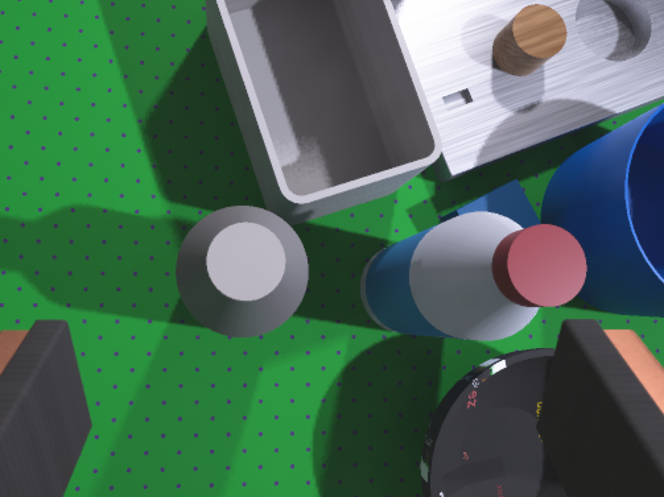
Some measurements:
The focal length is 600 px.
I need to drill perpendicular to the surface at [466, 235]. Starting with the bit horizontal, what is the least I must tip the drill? 25°
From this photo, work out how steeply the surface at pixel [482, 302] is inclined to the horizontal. 65°
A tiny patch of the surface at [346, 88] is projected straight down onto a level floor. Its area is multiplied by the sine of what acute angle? 90°
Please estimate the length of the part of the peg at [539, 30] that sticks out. 2.8 centimetres
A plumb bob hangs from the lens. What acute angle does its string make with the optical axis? 12°
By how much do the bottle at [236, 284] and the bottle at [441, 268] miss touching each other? 4.8 centimetres
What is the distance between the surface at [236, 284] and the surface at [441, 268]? 9.0 centimetres
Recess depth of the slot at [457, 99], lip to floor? 0.5 centimetres
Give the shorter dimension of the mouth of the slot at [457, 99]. 1.0 centimetres
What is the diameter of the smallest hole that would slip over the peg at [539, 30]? 3.5 centimetres
